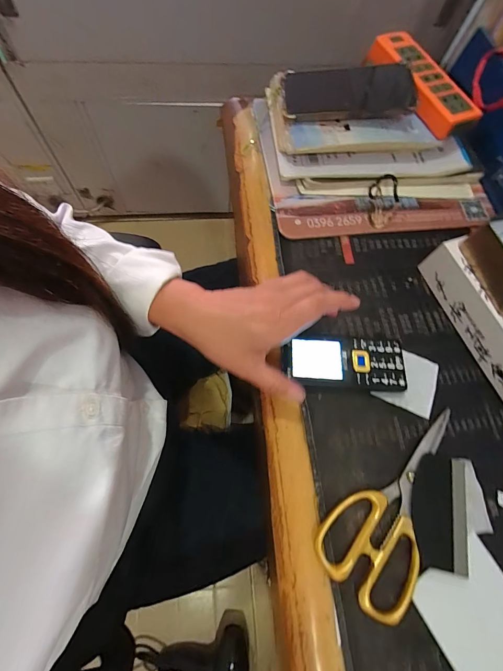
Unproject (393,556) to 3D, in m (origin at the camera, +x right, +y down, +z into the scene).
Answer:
(0.122, 0.185, 0.320)

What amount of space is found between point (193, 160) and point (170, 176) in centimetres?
11.1

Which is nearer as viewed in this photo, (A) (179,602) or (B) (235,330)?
(B) (235,330)

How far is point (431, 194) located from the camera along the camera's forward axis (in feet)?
1.456

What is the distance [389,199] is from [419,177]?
0.057 meters

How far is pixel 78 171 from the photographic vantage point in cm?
100.1

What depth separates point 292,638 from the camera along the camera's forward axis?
307 millimetres

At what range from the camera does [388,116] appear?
0.400 metres

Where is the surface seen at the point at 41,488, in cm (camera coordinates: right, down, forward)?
(-12.3, 8.6, 20.3)

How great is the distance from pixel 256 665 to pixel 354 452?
3.009 feet

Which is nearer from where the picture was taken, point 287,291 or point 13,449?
point 13,449

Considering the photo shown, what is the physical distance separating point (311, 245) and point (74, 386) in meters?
0.299

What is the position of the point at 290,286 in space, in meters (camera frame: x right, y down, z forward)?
(0.037, -0.051, 0.317)

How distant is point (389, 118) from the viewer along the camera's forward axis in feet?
1.319

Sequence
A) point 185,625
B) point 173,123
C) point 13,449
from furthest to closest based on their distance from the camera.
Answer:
point 185,625
point 173,123
point 13,449

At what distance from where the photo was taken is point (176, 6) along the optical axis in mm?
638

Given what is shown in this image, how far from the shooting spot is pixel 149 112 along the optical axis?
821mm

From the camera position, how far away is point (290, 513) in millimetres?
327

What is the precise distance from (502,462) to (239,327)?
29.1 centimetres

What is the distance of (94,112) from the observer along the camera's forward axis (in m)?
0.820

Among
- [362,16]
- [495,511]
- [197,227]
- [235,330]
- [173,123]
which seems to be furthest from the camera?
[197,227]

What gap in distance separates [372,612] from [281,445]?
0.140 m
